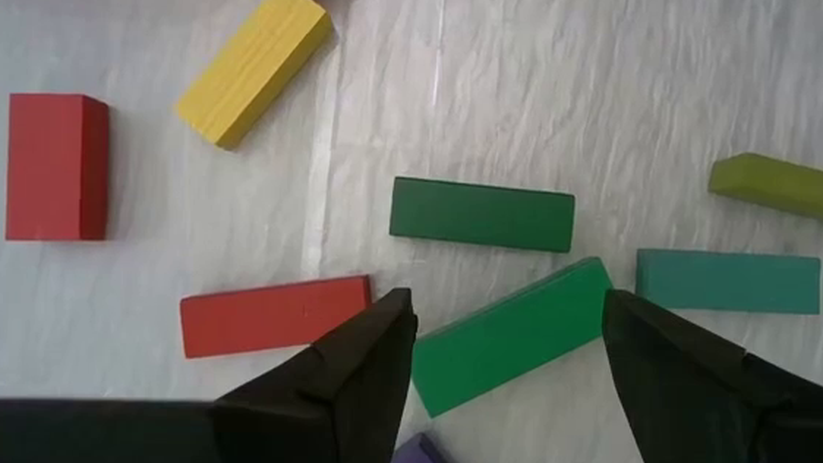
Depth to the red bar seen at column 276, row 315, please.
[1] 31.3 centimetres
[2] 19.1 centimetres
Answer:
2
I'm about to grab the dark green bar seen at column 481, row 213. How wide is it (centimeters)?
Answer:
2.4 centimetres.
For a two-finger grasp, how wide is the teal bar seen at column 727, row 282?
[1] 2.3 centimetres
[2] 0.6 centimetres
[3] 1.2 centimetres
Answer:
1
The teal bar seen at column 727, row 282: how long?
[1] 3.9 centimetres
[2] 7.4 centimetres
Answer:
2
Give me a length estimate for the dark green bar seen at column 481, row 213.
[1] 13.7 centimetres
[2] 25.1 centimetres
[3] 46.0 centimetres
[4] 7.5 centimetres
Answer:
4
